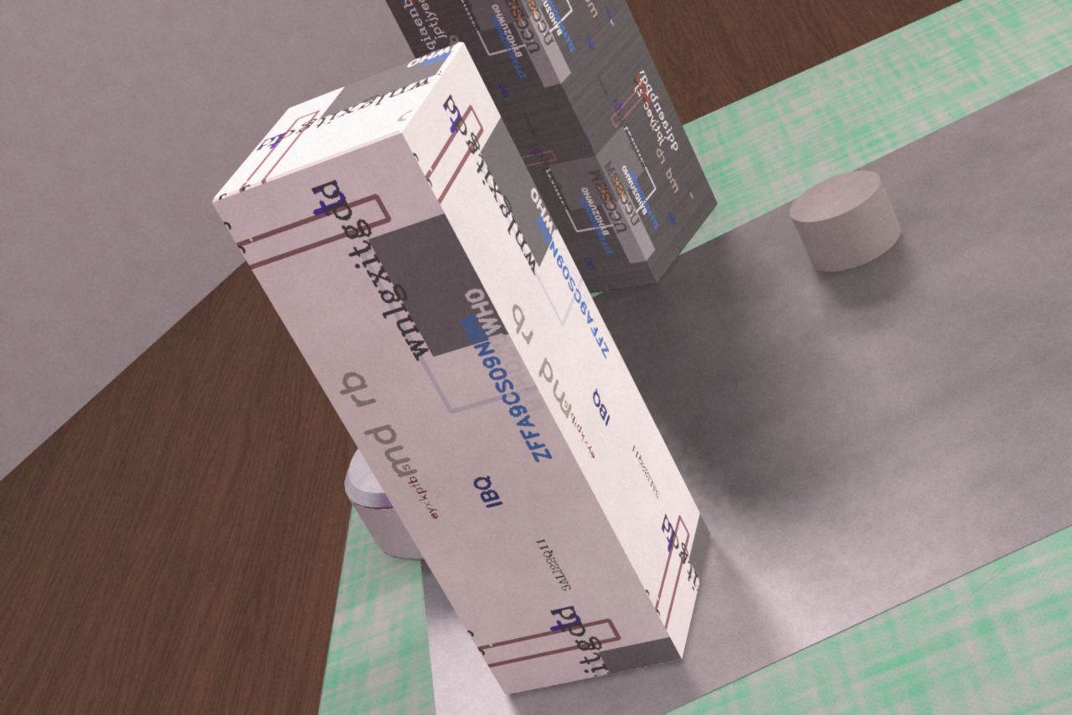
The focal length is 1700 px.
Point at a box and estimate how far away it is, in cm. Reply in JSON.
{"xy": [473, 371], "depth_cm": 50.8}
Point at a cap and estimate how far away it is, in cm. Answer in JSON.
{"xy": [845, 221], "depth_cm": 71.9}
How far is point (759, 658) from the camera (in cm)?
53.5
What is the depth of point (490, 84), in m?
0.78
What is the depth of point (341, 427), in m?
2.75
